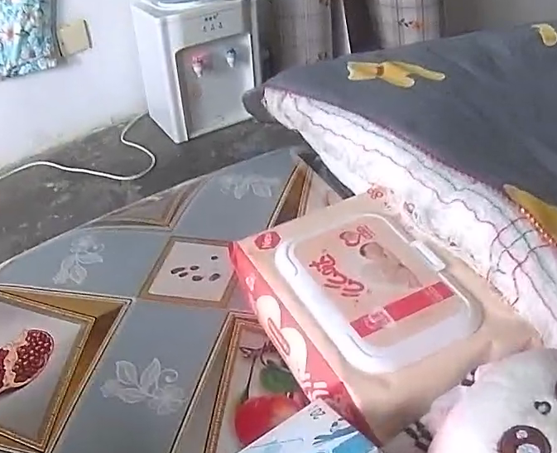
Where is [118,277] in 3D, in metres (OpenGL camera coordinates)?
(-0.116, -0.033, -0.443)

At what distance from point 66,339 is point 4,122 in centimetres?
139.1

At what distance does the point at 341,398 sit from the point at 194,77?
4.485 feet

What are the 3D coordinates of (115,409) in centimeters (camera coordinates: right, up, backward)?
(-9.8, -10.2, -34.6)

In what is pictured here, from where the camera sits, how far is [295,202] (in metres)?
0.486

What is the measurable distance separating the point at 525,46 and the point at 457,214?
12.55 inches

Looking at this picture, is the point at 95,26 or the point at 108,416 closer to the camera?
the point at 108,416

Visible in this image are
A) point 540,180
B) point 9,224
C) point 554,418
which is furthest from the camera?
point 9,224

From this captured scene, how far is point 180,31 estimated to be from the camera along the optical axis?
1.461m

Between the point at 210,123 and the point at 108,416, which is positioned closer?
the point at 108,416

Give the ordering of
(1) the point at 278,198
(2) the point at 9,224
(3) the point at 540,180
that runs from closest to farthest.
1. (3) the point at 540,180
2. (1) the point at 278,198
3. (2) the point at 9,224

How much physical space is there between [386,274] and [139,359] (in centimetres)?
16.1

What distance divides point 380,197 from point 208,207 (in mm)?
159

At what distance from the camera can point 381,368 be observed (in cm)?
28.4

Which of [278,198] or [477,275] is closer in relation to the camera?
[477,275]

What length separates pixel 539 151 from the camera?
0.417 m

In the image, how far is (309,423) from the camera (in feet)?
0.878

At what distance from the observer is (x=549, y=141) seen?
0.435 m

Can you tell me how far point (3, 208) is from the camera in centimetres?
149.4

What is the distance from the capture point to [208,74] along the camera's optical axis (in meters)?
1.563

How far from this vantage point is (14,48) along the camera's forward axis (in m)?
1.489

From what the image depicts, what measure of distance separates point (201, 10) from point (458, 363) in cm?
134.4

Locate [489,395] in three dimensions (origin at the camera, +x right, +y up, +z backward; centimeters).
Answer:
(8.3, -6.5, -22.9)
